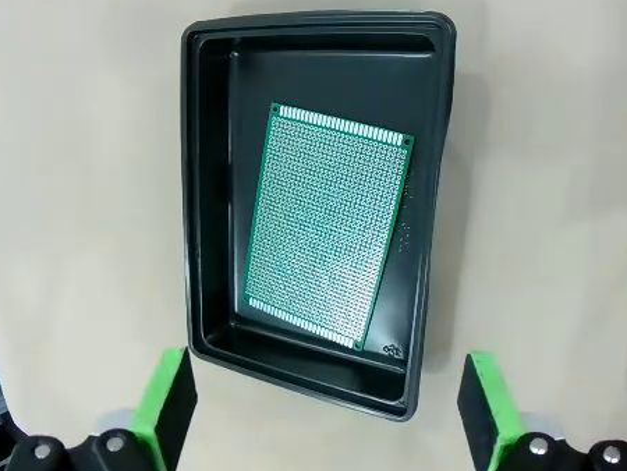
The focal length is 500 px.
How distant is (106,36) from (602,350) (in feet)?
1.168

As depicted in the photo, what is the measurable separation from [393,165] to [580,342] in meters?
0.128

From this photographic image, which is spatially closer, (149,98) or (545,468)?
(545,468)

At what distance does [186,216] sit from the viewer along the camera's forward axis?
0.869ft

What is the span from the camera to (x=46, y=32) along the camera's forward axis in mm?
331

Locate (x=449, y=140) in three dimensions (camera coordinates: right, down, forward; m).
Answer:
(0.064, -0.045, 0.225)

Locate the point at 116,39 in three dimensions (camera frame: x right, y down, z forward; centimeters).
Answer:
(-13.3, -13.1, 29.9)

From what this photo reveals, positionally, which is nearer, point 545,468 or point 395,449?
point 545,468

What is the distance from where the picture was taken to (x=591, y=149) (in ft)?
0.644

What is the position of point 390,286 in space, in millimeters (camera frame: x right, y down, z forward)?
(40, 26, 253)

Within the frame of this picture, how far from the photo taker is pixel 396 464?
0.279 metres

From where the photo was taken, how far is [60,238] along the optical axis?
37.0cm

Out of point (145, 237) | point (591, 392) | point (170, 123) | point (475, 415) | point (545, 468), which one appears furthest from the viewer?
point (145, 237)

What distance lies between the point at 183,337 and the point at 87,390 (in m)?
0.155

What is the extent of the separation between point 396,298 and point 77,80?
270 millimetres

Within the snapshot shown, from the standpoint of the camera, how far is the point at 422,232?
0.688 ft

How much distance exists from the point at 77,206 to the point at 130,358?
0.124 metres

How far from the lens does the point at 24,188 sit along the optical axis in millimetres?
381

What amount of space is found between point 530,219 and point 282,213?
0.130 meters

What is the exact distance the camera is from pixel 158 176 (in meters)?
0.307

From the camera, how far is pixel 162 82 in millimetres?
290

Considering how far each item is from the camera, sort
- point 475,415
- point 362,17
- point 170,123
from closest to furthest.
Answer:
1. point 475,415
2. point 362,17
3. point 170,123

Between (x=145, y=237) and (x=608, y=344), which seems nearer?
(x=608, y=344)
